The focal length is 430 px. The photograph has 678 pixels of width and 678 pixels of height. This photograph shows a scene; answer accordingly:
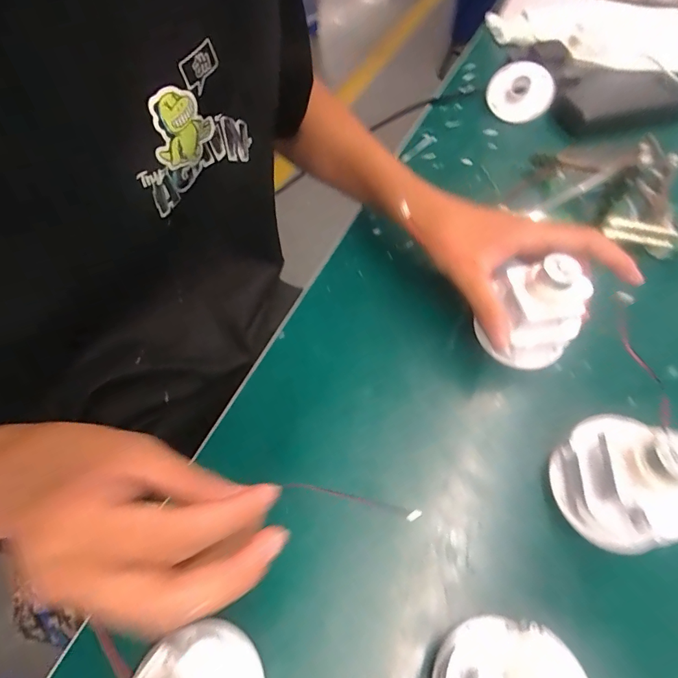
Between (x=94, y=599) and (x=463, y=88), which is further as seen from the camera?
(x=463, y=88)

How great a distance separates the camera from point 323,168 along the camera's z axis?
0.405 metres

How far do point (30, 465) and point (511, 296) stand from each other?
0.304 meters

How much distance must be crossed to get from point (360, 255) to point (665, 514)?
290mm

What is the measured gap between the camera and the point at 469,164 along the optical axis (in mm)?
475

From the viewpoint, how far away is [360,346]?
35.6 cm

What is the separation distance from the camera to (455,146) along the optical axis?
490mm

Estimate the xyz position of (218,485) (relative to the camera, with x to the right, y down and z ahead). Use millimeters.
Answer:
(-57, 69, 202)

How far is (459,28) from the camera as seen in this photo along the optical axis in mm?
1704

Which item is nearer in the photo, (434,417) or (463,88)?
(434,417)

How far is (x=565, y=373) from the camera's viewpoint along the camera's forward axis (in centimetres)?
35.6

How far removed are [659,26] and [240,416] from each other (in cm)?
80.9

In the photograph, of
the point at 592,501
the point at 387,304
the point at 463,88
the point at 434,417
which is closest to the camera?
the point at 592,501

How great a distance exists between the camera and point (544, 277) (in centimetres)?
28.5

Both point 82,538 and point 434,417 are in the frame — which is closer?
point 82,538

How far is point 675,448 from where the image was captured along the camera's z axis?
215 mm

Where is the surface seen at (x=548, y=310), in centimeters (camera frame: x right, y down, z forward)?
(14.2, -1.9, 28.8)

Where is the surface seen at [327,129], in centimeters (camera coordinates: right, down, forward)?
(-1.1, -19.4, 39.5)

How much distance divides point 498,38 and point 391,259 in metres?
0.459

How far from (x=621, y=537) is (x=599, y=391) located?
12.5 cm

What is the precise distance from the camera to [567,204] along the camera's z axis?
0.440 metres

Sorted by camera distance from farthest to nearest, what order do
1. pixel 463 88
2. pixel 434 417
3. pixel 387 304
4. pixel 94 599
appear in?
pixel 463 88 → pixel 387 304 → pixel 434 417 → pixel 94 599

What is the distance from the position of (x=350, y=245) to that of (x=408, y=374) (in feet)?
0.464
